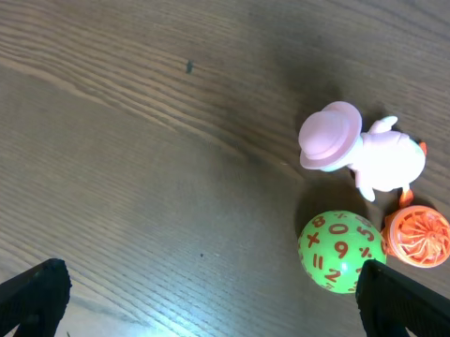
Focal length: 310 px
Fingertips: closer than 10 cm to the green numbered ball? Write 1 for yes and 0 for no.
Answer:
0
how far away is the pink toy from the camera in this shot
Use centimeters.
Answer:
Roughly 25.8 cm from the viewpoint.
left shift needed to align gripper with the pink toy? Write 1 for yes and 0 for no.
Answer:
0
